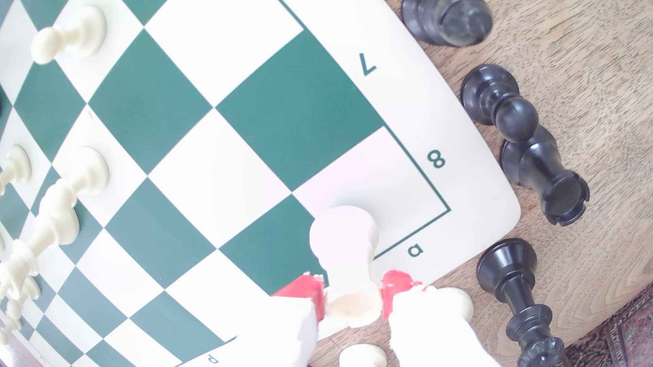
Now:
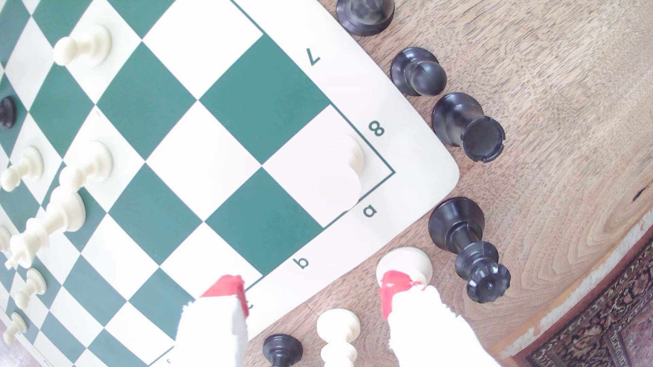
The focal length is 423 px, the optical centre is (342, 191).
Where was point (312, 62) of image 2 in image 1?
[366, 72]
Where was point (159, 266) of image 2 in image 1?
[164, 289]
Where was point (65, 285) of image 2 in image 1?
[60, 293]
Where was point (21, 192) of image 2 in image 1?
[9, 195]
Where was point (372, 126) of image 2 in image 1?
[432, 156]
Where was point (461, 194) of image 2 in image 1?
[517, 236]
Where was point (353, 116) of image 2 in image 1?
[410, 142]
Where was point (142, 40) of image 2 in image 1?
[144, 27]
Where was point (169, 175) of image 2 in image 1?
[177, 194]
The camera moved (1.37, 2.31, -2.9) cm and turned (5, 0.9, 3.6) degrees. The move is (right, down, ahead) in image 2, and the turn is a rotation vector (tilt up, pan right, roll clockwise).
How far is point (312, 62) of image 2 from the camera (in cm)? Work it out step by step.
In image 1: (366, 72)
Lens distortion: too large to triangulate
Estimated depth ≈ 14.6 cm
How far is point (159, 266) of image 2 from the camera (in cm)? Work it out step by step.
In image 1: (164, 289)
Lens distortion: too large to triangulate
Estimated depth ≈ 17.9 cm
